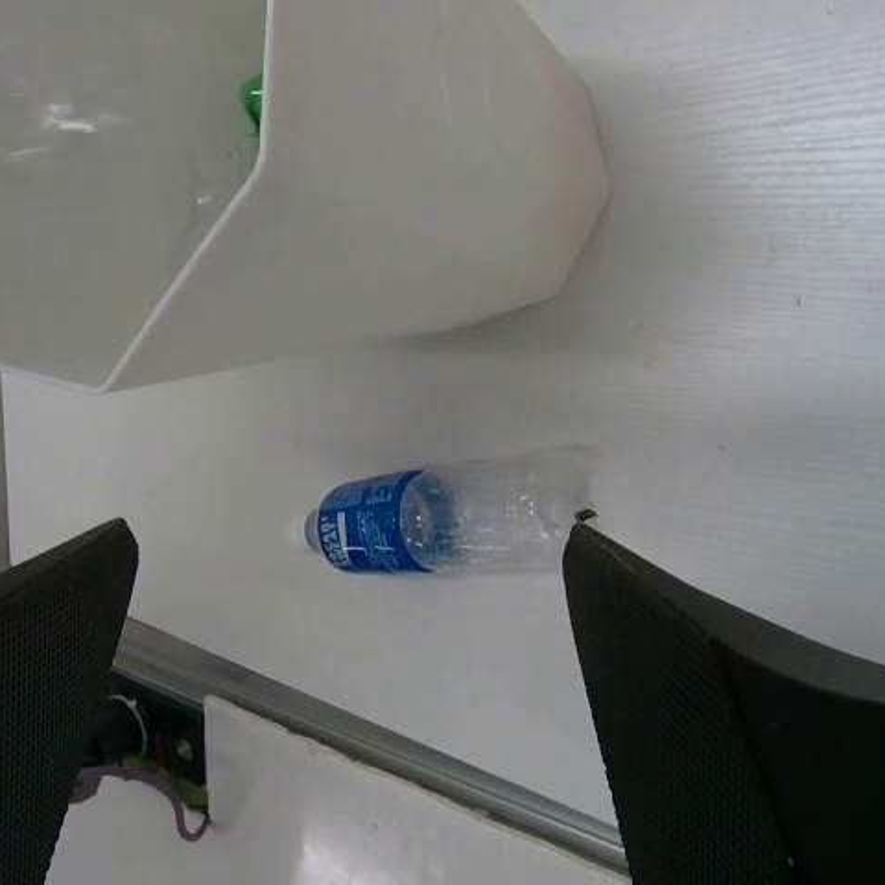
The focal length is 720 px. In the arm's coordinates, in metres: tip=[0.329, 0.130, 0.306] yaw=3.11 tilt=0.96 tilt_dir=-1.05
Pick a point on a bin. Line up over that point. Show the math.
Bin: pixel (397, 183)
Spot straight below the gripper: (699, 438)
Gap right in the image ≈ -0.045 m
Gap up in the image ≈ 0.093 m
Image right, in the arm's axes = (cos(yaw), sin(yaw)) = (cos(3.11), sin(3.11)) = (-1.000, 0.032)
Image up, in the arm's axes = (-sin(yaw), cos(yaw)) = (-0.032, -1.000)
Move = gap right · image right + gap up · image up = -0.045 · (-1.000, 0.032) + 0.093 · (-0.032, -1.000) = (0.042, -0.094) m
Target = tip + move = (0.329, 0.130) + (0.042, -0.094) = (0.371, 0.036) m
Distance to move = √(0.042² + (-0.094)²) = 0.103 m
Lined up to begin with (within 0.02 m)? 0.103 ≥ 0.02, so no
